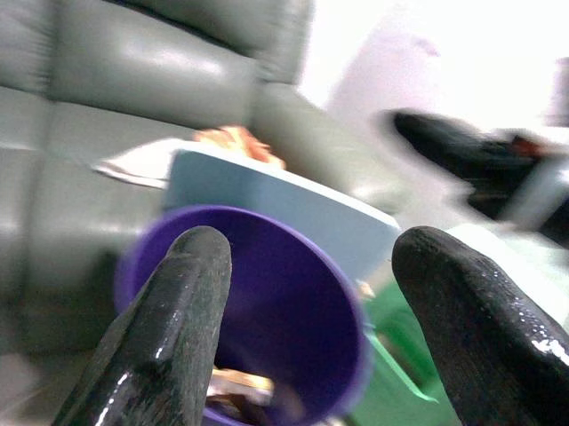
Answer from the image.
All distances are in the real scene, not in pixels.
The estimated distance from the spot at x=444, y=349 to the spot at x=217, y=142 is 85.6 cm.
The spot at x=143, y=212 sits 63.6 cm from the camera.
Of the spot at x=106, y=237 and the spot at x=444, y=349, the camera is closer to the spot at x=444, y=349.
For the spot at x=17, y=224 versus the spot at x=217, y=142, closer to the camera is the spot at x=17, y=224.
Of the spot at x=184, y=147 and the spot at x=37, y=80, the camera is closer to the spot at x=184, y=147.
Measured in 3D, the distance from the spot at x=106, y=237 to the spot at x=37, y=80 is 51.3 cm.
